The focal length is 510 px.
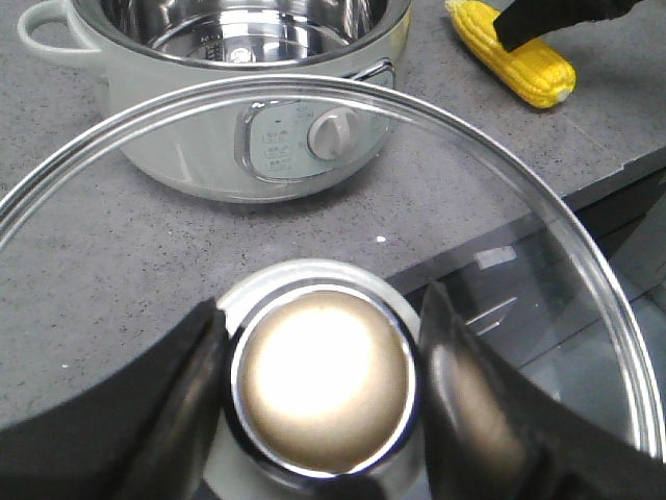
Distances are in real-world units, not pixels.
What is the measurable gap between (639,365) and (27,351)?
1.081 feet

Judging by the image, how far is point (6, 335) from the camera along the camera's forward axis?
0.33 meters

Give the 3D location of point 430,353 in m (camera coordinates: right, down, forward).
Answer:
(0.021, 0.027, 0.110)

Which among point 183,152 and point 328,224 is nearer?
point 183,152

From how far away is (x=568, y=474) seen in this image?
0.06 meters

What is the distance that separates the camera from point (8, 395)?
30.3cm

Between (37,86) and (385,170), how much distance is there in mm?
335

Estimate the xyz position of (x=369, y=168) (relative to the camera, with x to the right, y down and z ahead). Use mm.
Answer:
(31, -51, 442)

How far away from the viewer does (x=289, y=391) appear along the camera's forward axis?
4.11 inches

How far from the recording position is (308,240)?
0.39 metres

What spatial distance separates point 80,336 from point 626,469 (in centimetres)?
33.2

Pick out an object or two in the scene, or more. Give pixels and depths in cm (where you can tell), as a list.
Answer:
- corn [515, 53]: 50.5 cm
- glass lid [541, 240]
- pot [251, 104]

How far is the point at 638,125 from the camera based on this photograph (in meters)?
0.50

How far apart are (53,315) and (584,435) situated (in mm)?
344

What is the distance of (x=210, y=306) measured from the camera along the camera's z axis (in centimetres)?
11.0

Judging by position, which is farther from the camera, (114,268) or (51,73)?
(51,73)

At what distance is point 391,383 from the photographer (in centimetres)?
10.6

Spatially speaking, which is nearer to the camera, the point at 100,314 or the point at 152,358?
the point at 152,358
